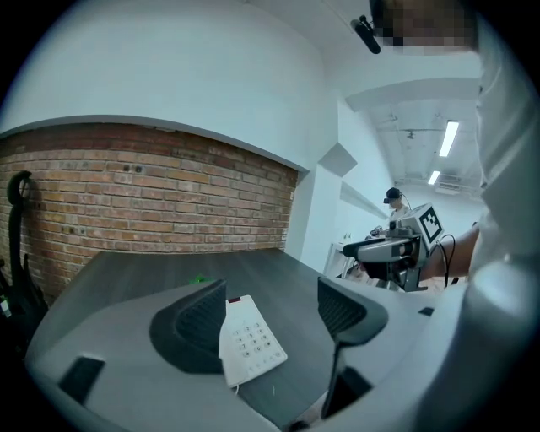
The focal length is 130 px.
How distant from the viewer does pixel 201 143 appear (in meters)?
0.607

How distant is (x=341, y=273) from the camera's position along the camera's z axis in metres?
2.000

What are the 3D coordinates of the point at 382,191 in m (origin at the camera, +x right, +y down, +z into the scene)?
(2.686, -0.577, 2.435)

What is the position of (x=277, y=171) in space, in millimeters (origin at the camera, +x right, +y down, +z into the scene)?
(52, -333, 923)

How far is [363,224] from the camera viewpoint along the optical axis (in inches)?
88.94

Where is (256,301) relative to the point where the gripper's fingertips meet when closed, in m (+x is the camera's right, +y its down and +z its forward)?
(-0.057, 0.265, 0.309)

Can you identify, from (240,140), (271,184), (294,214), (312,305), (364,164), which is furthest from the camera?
(364,164)

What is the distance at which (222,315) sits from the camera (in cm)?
7.7

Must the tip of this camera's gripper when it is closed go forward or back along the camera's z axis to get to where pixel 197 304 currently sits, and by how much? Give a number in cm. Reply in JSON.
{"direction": "back", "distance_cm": 5.7}

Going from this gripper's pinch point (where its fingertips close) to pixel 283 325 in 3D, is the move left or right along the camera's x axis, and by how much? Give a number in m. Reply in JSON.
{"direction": "right", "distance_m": 0.032}

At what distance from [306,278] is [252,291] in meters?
0.317

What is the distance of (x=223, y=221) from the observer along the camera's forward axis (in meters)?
0.762

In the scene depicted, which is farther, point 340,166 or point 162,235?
point 340,166

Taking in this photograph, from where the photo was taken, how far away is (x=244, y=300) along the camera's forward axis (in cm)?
33.4

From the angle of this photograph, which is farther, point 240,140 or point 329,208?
point 329,208

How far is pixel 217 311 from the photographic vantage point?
0.071m

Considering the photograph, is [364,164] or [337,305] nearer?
[337,305]

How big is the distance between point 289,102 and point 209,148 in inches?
25.27

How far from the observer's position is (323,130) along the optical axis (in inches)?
31.93

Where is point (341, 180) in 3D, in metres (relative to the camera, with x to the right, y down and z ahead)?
(0.682, -0.345, 1.107)

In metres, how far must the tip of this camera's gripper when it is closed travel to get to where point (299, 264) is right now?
0.755

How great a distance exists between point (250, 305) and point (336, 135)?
1057mm

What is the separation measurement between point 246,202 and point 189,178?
377mm

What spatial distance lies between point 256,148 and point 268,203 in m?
0.394

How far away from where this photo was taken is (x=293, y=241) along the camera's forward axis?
3.354ft

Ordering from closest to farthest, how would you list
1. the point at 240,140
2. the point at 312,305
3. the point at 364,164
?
the point at 312,305
the point at 240,140
the point at 364,164
